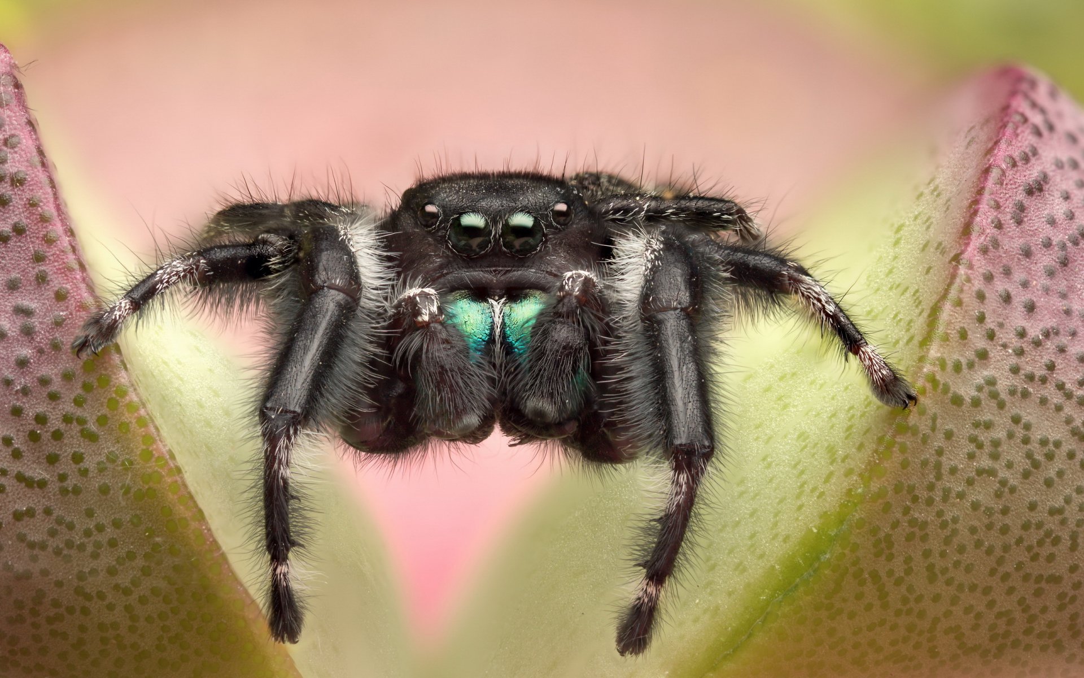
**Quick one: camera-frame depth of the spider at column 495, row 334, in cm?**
3 cm

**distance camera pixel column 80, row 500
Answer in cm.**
3 cm

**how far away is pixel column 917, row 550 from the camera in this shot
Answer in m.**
0.03 m

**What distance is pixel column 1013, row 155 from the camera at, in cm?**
4 cm

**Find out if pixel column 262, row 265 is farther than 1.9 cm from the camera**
yes

